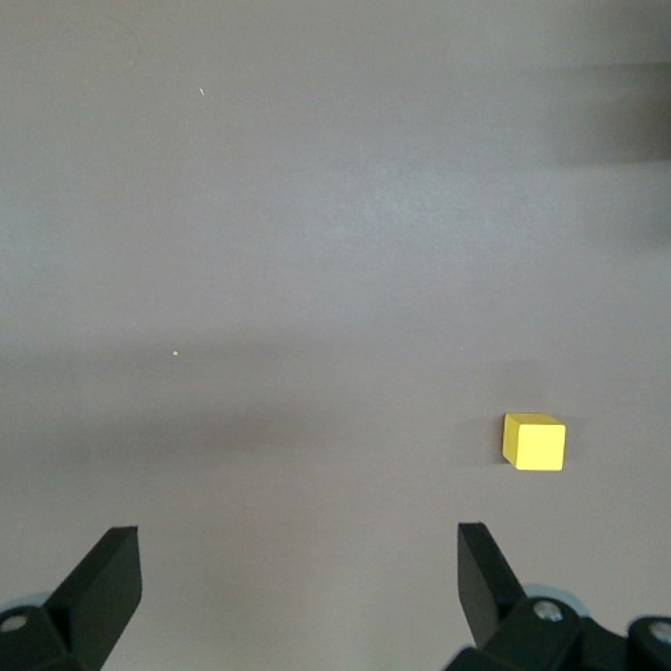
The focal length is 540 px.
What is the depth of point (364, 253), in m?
0.579
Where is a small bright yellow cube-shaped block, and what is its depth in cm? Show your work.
Location: (531, 436)
Edges: (503, 442), (564, 442)
Size in pixels = 564 − 503 = 61 px
Real size ≈ 6.2 cm
Distance = focal length × real size / size in pixels = 540 × 6.2 / 61 = 54.9 cm
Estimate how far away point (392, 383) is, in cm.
59.9
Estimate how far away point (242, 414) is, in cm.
59.9
